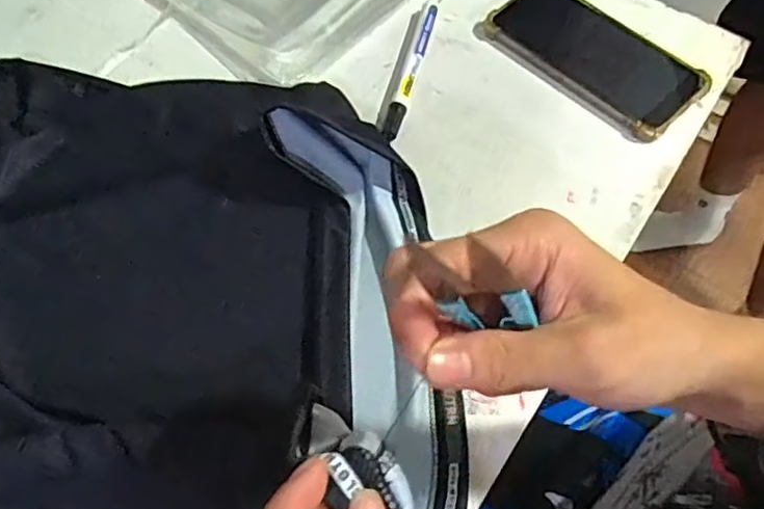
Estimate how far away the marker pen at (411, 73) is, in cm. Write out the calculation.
Edge pixels: (430, 3), (385, 140)
True span across the line of sight ≈ 11.3 cm
Apparent span = √((430 − 385)² + (140 − 3)²) = 144 px
Focal length ≈ 630 px
Distance = focal length × true span / apparent span = 630 × 11.3 / 144 = 49.4 cm
